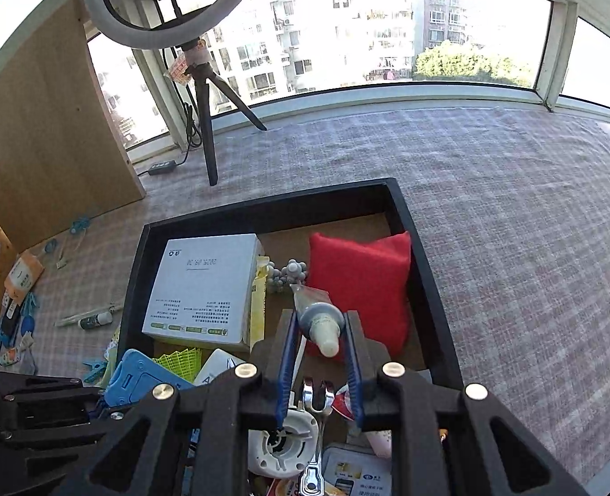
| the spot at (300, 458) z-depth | 14.7 cm |
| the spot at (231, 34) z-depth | 38.4 cm |
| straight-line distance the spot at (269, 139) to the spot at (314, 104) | 11.9 cm |
